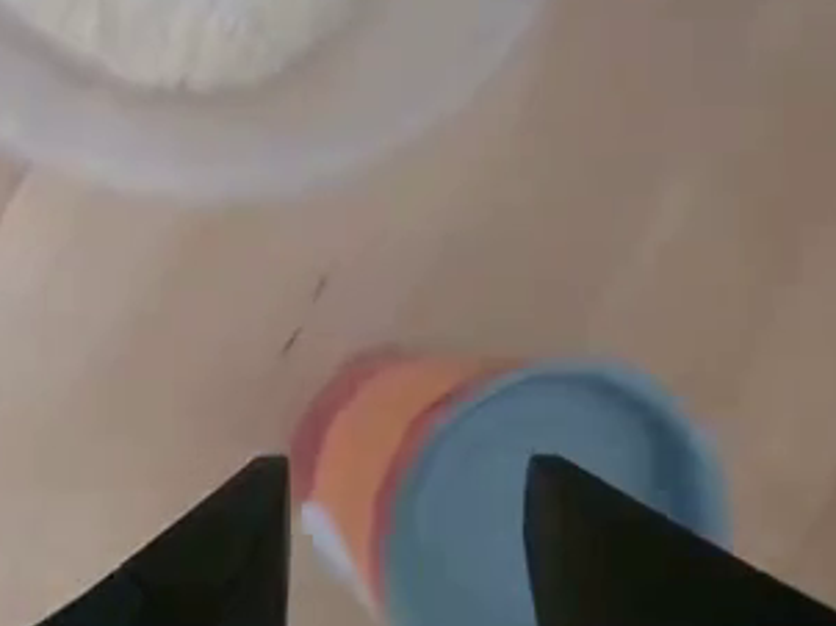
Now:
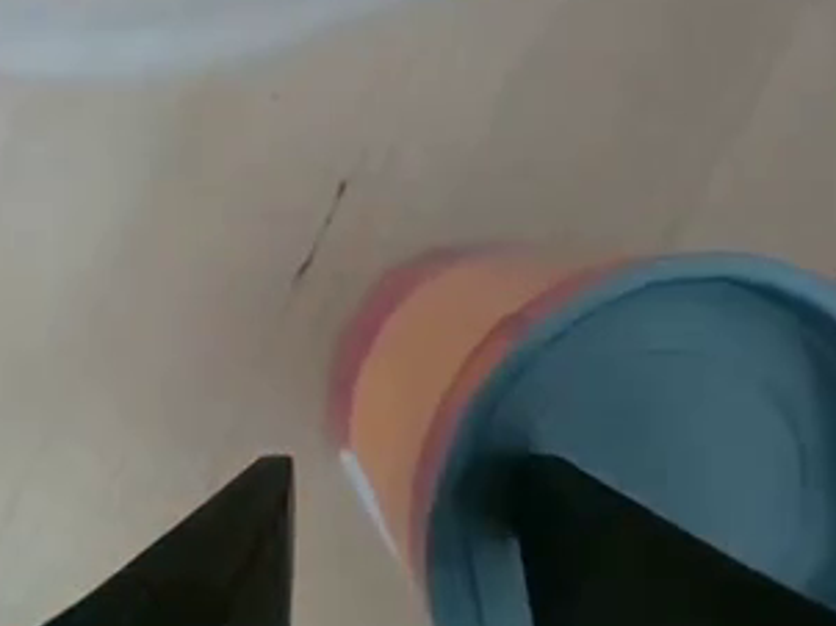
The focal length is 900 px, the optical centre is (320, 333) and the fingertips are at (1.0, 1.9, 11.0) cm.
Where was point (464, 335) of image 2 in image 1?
[406, 409]
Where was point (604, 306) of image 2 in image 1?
[501, 393]
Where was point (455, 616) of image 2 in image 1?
[410, 624]
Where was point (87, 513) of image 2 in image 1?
[89, 549]
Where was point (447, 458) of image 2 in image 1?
[397, 503]
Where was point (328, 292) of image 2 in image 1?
[306, 367]
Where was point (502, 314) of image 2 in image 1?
[433, 395]
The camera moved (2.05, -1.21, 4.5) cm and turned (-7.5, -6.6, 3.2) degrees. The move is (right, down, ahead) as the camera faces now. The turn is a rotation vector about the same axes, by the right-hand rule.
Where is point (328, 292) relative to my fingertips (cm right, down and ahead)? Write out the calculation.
In image 1: (306, 367)
Lens distortion: small
Corrected for the turn = (306, 367) rotated by (7.5, 6.6, -3.2) degrees = (409, 247)
Disparity in x = 409 − 328 = 81 px
Pixels from centre = 409 − 320 = 89 px
Depth = (focal length × move right − pixels from centre × move ahead) ÷ disparity = (900 × 2.05 − 89 × 4.5) ÷ 81 = (1845 − 400.5) ÷ 81 = 1444.5 ÷ 81 = 17.8 cm
Right of the camera = (x − centre x) × depth ÷ focal length = (328 − 320) × 17.8 ÷ 900 = 0.2 cm
Down from the camera = (y − centre y) × depth ÷ focal length = (292 − 333) × 17.8 ÷ 900 = -0.8 cm
Offset = (right, down, depth) − fingertips = (0.2, -0.8, 17.8) − (1.0, 1.9, 11.0) = (-0.8, -2.7, 6.8) cm
If I closed now, would that point be between the fingertips? no
